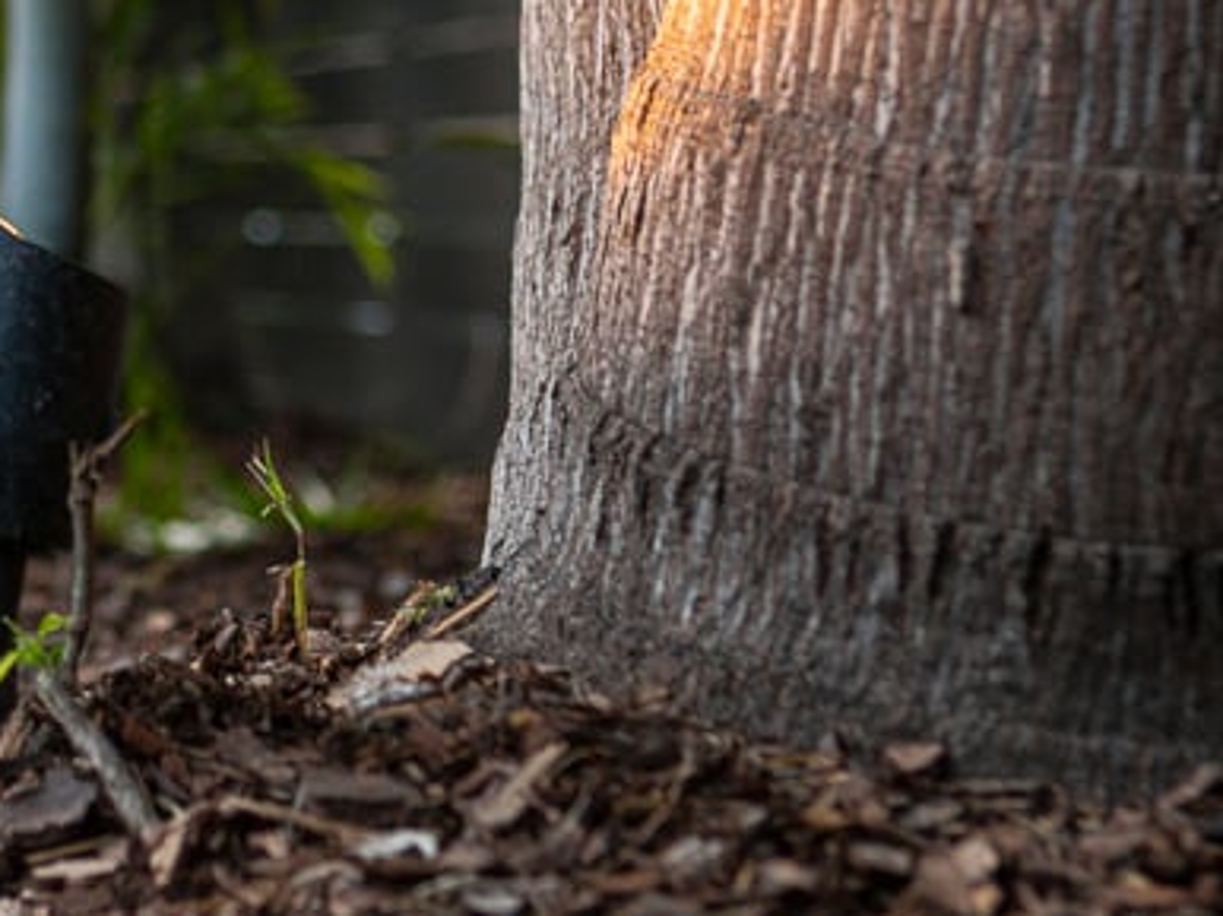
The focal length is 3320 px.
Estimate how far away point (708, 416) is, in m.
0.896
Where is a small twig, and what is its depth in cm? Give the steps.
Position in the image: (83, 534)
Endpoints: (64, 673), (112, 429)
Apparent size = sqrt((112 - 64)^2 + (673 - 429)^2) = 249 px
Real size ≈ 7.1 cm
Depth = focal length * real size / apparent size = 3320 * 7.1 / 249 = 94.7 cm
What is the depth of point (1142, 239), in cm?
84.2
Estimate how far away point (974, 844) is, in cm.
83.0
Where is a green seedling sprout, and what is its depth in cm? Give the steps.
Position in the image: (293, 527)
Endpoints: (264, 445), (305, 651)
Apparent size = sqrt((305 - 264)^2 + (651 - 445)^2) = 210 px
Real size ≈ 6.1 cm
Depth = focal length * real size / apparent size = 3320 * 6.1 / 210 = 96.4 cm
